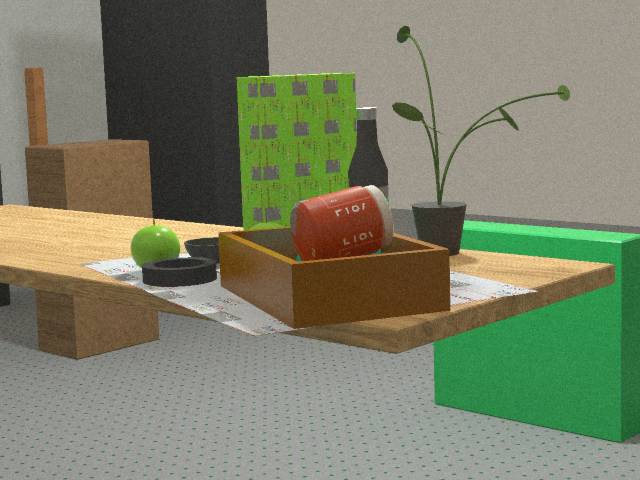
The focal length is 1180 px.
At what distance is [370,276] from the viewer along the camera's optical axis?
1.37 metres

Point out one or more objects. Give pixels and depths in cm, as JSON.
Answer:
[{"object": "jar", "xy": [342, 224], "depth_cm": 144.1}]

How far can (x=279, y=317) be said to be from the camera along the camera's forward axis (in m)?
1.39

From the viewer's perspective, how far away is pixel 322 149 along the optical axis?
6.141 ft

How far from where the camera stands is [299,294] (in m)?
1.34

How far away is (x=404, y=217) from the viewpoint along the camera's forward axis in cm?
692.8

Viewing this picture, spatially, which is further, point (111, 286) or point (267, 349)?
point (267, 349)

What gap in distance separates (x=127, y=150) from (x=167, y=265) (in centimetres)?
220.6

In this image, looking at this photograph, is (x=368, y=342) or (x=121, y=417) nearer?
(x=368, y=342)

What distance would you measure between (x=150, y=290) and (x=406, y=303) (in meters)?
0.40

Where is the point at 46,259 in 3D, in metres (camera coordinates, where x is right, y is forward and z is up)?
(-0.444, 1.910, -0.032)

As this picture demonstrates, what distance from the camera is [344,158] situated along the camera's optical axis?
74.97 inches

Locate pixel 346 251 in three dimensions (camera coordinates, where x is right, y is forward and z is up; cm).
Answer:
(3.3, 145.3, -1.4)

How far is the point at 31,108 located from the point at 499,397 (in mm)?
2238

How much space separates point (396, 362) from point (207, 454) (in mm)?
952

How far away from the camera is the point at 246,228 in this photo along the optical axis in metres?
1.84

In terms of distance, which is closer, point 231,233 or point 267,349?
point 231,233

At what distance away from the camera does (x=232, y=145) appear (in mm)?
4373
